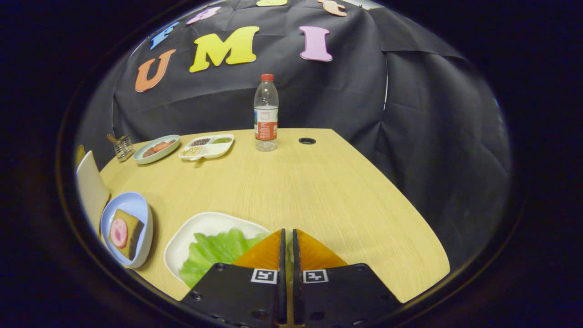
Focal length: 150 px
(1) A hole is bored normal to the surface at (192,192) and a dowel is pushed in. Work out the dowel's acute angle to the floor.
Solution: 90 degrees.
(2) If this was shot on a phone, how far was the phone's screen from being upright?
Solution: 33 degrees.
